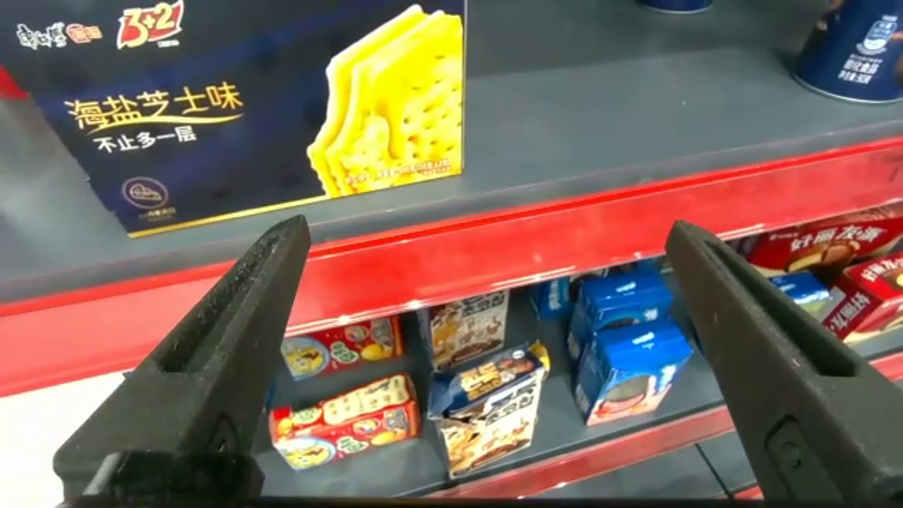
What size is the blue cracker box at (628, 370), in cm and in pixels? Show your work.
Real span ≈ 12.3 cm
Edges: (576, 381), (687, 359)
Apparent span = √((687 - 576)² + (381 - 359)²) = 113 px
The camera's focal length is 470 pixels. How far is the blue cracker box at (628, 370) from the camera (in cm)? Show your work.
Distance from the camera = focal length × real span / apparent span = 470 × 12.3 / 113 = 51.2 cm
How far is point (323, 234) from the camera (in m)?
0.208
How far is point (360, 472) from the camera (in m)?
0.531
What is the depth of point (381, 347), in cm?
60.2
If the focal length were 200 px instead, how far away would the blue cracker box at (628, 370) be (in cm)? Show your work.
Distance from the camera = focal length × real span / apparent span = 200 × 12.3 / 113 = 21.8 cm
